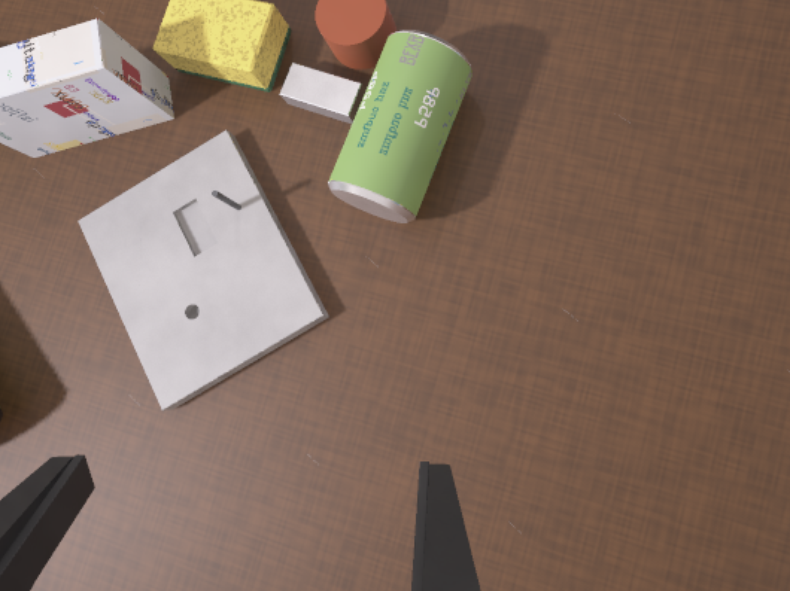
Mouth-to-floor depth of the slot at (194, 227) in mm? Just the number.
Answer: 5
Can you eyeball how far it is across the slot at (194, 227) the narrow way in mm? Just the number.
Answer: 21
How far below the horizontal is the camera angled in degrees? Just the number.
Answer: 75
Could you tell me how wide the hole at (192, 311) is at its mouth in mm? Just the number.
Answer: 12
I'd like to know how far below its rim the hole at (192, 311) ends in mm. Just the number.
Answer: 7
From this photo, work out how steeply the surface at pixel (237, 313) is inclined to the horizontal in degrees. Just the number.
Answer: 0
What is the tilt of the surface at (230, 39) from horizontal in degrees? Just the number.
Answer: 0
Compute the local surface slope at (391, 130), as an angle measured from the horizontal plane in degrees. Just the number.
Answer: 9
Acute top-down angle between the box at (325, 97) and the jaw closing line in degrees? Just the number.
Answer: 20
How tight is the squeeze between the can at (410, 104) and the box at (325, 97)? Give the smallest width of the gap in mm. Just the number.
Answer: 16
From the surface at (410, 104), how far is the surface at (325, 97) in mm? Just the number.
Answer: 92
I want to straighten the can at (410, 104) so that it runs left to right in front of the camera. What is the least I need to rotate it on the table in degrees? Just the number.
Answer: 68
